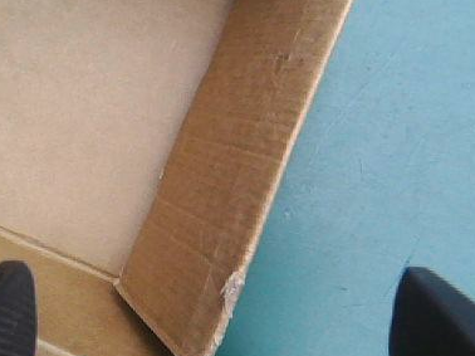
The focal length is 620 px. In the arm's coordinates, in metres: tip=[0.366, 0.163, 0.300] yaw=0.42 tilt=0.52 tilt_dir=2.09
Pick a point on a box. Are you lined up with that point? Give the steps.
Box: at (67, 66)
Where the gripper would land: (225, 276)
Gap right in the image ≈ -0.093 m
Gap up in the image ≈ 0.108 m
Image right, in the arm's axes = (cos(yaw), sin(yaw)) = (cos(0.42), sin(0.42)) = (0.913, 0.408)
Image up, in the arm's axes = (-sin(yaw), cos(yaw)) = (-0.408, 0.913)
Move = gap right · image right + gap up · image up = -0.093 · (0.913, 0.408) + 0.108 · (-0.408, 0.913) = (-0.129, 0.061) m
Target = tip + move = (0.366, 0.163) + (-0.129, 0.061) = (0.237, 0.224) m
Distance to move = √((-0.129)² + 0.061²) = 0.143 m
Lined up (within 0.02 m)? 0.143 ≥ 0.02, so no
